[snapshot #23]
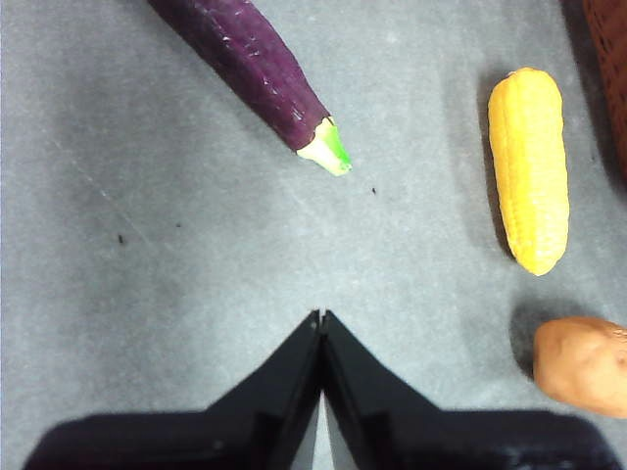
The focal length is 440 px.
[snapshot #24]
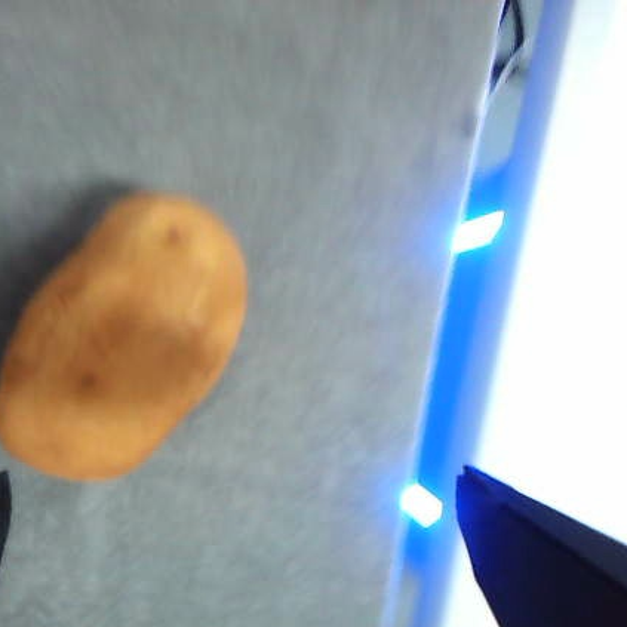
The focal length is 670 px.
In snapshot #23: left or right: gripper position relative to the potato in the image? left
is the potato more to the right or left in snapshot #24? left
